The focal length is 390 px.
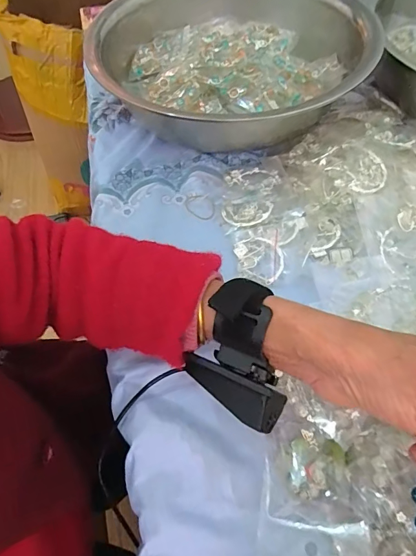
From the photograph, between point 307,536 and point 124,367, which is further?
point 124,367

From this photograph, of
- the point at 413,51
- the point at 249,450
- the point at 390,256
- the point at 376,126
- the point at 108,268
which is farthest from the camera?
the point at 413,51

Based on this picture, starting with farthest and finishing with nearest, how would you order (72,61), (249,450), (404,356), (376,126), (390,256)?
(72,61)
(376,126)
(390,256)
(249,450)
(404,356)

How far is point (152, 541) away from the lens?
0.28 meters

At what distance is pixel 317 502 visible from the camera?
11.32 inches

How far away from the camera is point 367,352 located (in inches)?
8.55

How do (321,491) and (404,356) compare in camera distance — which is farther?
(321,491)

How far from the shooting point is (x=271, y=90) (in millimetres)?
463

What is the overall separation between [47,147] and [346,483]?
5.797 feet

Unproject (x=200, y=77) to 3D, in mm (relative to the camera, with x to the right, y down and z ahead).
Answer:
(-9, -251, 475)

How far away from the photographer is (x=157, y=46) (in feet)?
1.74

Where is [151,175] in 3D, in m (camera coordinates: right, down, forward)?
(-0.069, -0.125, 0.468)

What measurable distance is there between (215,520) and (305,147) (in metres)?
0.37

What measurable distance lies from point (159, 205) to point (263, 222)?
0.12m

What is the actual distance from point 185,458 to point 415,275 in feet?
0.87

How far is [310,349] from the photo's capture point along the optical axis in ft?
0.76

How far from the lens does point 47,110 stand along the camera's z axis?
94.1 cm

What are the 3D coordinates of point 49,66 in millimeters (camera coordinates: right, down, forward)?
(-371, -494, 864)

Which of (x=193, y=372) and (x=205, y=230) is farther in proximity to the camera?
(x=205, y=230)

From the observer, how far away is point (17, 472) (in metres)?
0.26

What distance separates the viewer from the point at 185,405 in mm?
329

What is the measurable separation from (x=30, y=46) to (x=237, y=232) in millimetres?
790

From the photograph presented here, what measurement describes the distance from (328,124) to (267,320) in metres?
0.31
